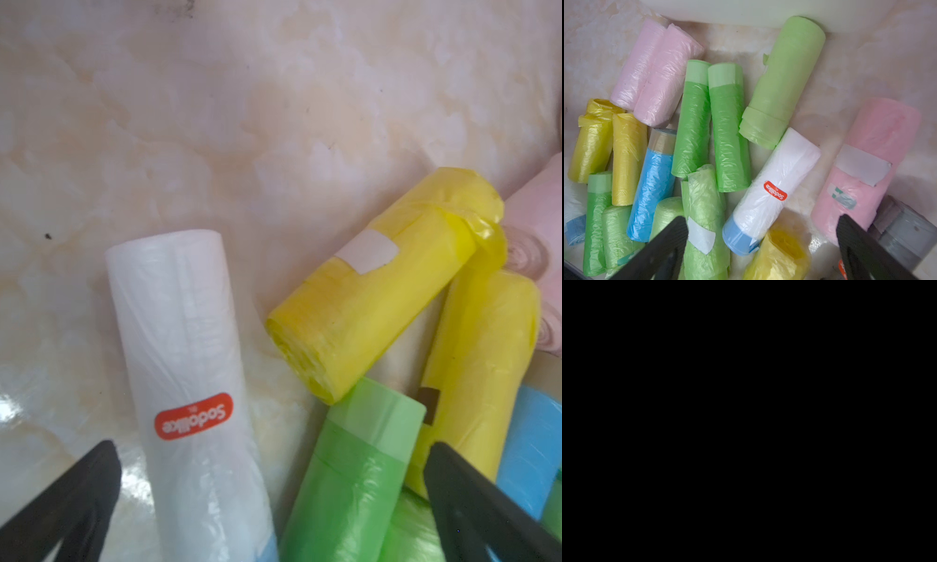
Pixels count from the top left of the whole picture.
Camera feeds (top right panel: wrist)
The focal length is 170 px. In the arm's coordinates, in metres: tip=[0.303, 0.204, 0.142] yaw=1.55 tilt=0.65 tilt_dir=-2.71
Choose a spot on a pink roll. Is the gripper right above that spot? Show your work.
Pink roll: pixel (868, 160)
Spot straight below the gripper: (786, 189)
Gap right in the picture ~ 0.074 m
Gap up in the picture ~ 0.032 m
Picture right, in the arm's axes = (cos(yaw), sin(yaw)) = (cos(1.55), sin(1.55)) = (0.021, 1.000)
Picture up, in the arm's axes = (-sin(yaw), cos(yaw)) = (-1.000, 0.021)
Move = gap right * picture right + gap up * picture up = 0.074 * (0.021, 1.000) + 0.032 * (-1.000, 0.021) = (-0.030, 0.075) m
Target = tip + move = (0.303, 0.204) + (-0.030, 0.075) = (0.273, 0.279) m
Length of the move = sqrt((-0.030)**2 + 0.075**2) = 0.081 m
Lined up (within 0.02 m)? 0.081 >= 0.02, so no
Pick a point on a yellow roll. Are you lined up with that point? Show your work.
Yellow roll: pixel (778, 255)
Spot straight below the gripper: (786, 189)
Gap right in the picture ~ -0.008 m
Gap up in the picture ~ -0.061 m
Picture right, in the arm's axes = (cos(yaw), sin(yaw)) = (cos(1.55), sin(1.55)) = (0.021, 1.000)
Picture up, in the arm's axes = (-sin(yaw), cos(yaw)) = (-1.000, 0.021)
Move = gap right * picture right + gap up * picture up = -0.008 * (0.021, 1.000) + (-0.061) * (-1.000, 0.021) = (0.061, -0.009) m
Target = tip + move = (0.303, 0.204) + (0.061, -0.009) = (0.364, 0.195) m
Length of the move = sqrt(0.061**2 + (-0.009)**2) = 0.062 m
Lined up (within 0.02 m)? 0.062 >= 0.02, so no
